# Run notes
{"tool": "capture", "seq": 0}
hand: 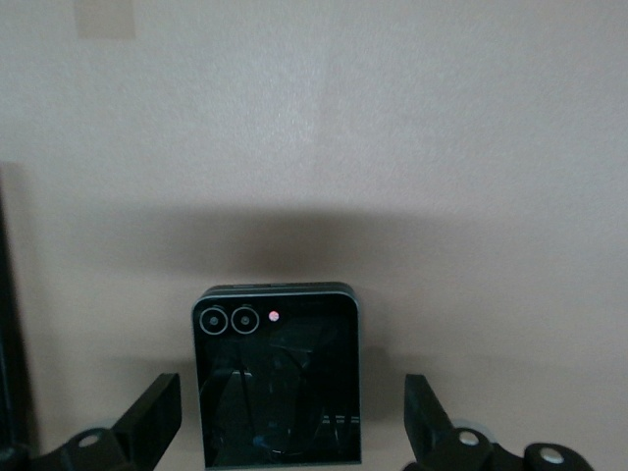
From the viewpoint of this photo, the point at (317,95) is 6.2 in away.
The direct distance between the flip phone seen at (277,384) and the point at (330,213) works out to 3.0 in.
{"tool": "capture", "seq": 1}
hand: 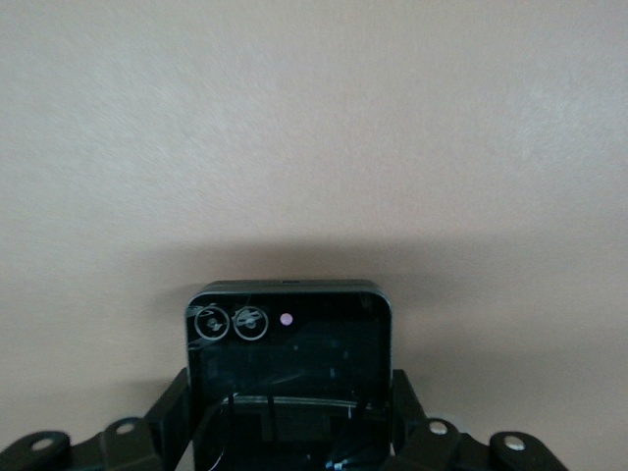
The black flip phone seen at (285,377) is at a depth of 5.2 in.
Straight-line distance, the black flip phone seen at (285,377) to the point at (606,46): 7.7 in.
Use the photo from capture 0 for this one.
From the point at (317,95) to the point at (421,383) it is 4.8 in.
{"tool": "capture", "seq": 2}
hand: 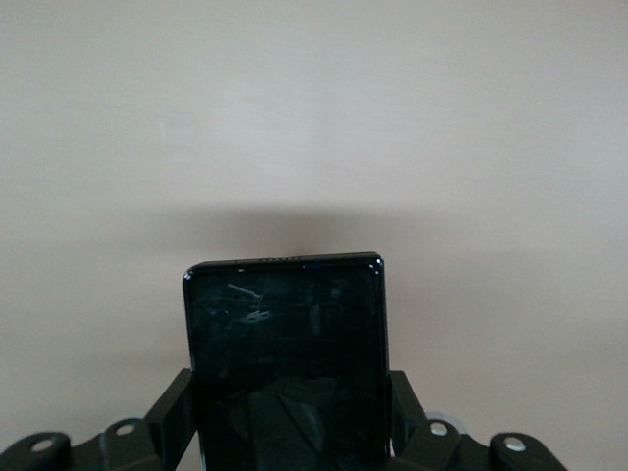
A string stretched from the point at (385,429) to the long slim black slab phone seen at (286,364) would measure 1.7 in.
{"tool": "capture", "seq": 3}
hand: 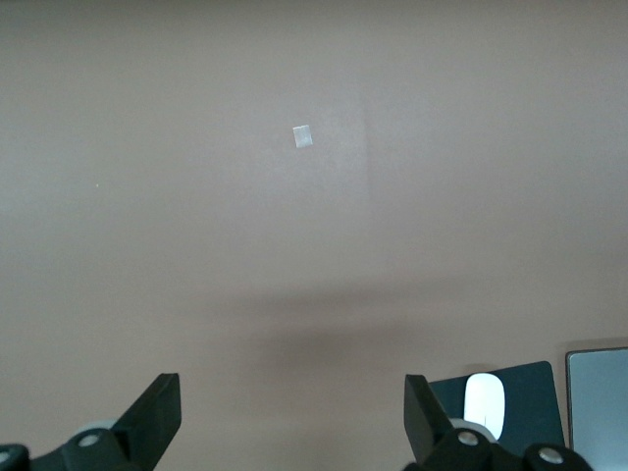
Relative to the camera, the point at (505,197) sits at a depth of 21.8 in.
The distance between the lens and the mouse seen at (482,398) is 22.4 in.
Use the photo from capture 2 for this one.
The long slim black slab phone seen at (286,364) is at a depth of 5.3 in.
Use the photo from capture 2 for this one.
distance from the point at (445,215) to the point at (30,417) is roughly 12.7 in
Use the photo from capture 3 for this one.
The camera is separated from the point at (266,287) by 23.0 in.
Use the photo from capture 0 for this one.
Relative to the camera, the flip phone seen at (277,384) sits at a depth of 6.2 in.
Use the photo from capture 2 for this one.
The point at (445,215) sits 10.0 in from the camera.
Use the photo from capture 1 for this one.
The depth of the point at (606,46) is 6.5 in.
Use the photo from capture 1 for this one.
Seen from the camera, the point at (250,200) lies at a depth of 6.1 in.
